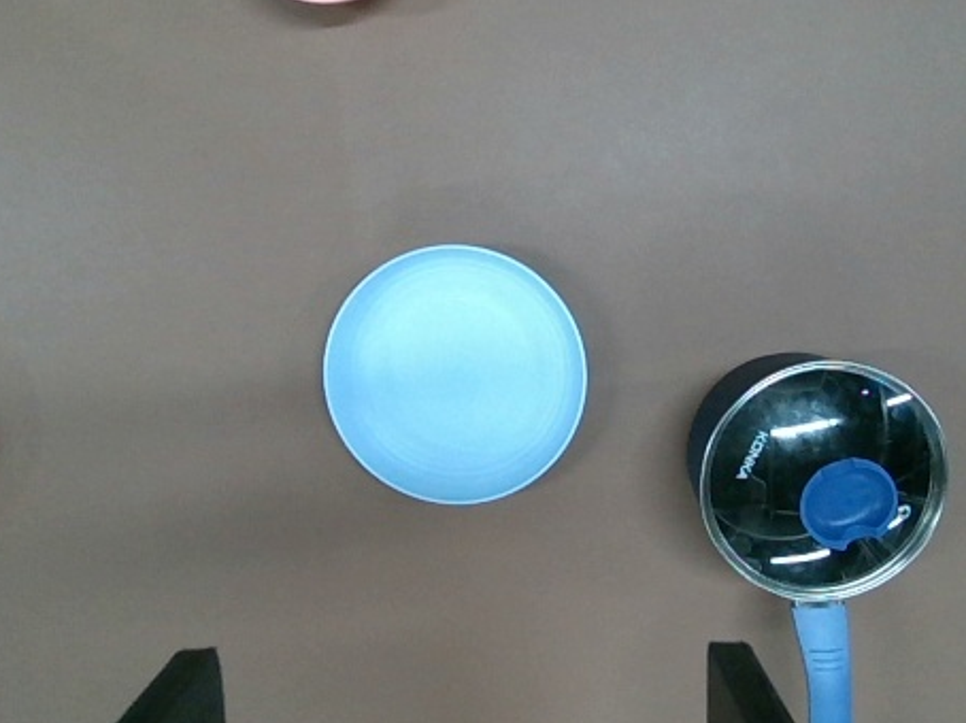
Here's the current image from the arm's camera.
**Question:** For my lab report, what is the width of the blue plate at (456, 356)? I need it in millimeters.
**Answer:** 199 mm

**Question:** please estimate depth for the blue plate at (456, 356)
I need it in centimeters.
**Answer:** 64.4 cm

